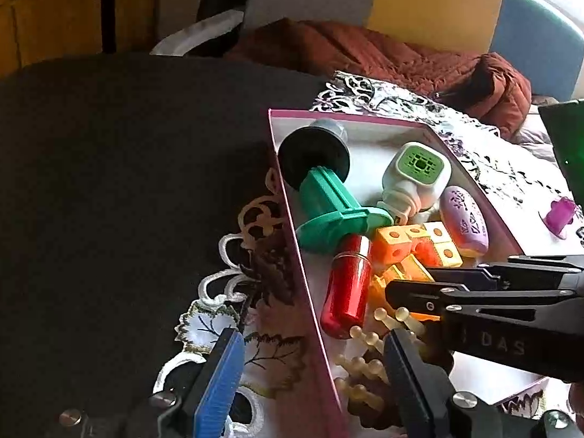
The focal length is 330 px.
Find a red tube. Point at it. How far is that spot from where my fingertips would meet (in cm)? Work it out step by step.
Where the fingertips would meet: pixel (313, 333), depth ~ 13.1 cm
Red tube: pixel (343, 309), depth ~ 18.9 cm
Ahead = object depth - fingertip depth = 18.9 - 13.1 = 5.8 cm
Right of the fingertips ~ 1.7 cm
Down from the fingertips ~ 0.1 cm
Total distance = sqrt(ahead**2 + right**2 + down**2) = sqrt(5.8**2 + 1.7**2 + 0.1**2) = 6.0 cm
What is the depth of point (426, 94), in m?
0.63
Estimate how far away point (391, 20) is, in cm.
78.9
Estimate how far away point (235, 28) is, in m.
0.85
